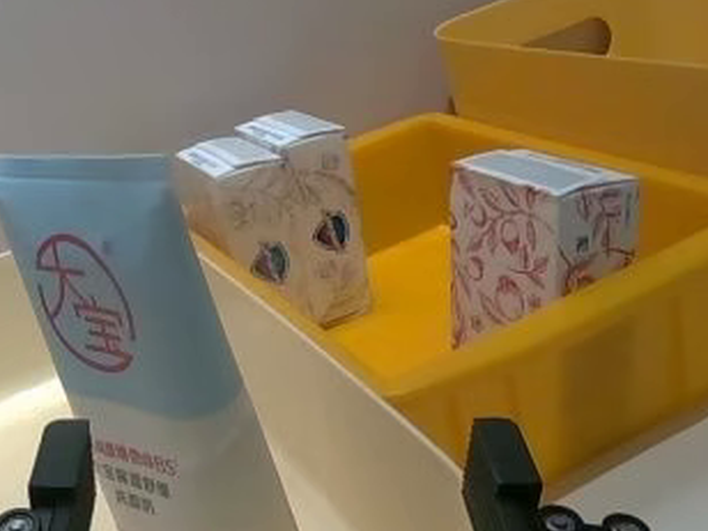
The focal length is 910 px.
[request] What is the true 3D distance from the point at column 258, row 95 to the point at column 3, row 398?
[reply] 21.4 cm
[request] Find the depth of the point at column 573, row 74.
[reply] 42.0 cm
[request] What's the depth to the point at column 362, row 274?
[reply] 46.6 cm
[request] depth from camera for the point at column 258, row 95
[reply] 49.7 cm
